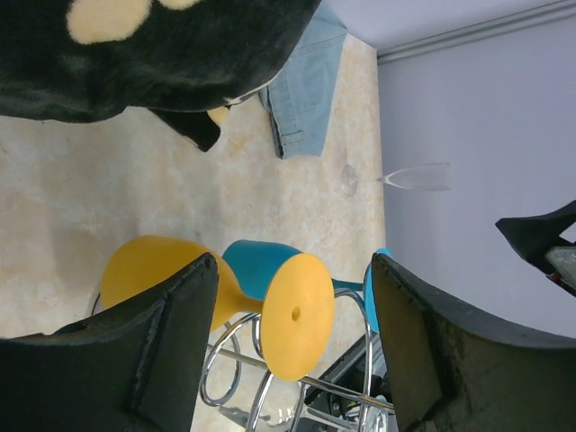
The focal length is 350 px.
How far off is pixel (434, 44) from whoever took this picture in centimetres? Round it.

86 cm

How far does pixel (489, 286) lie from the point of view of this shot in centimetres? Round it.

88 cm

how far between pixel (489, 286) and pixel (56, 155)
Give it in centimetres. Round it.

94 cm

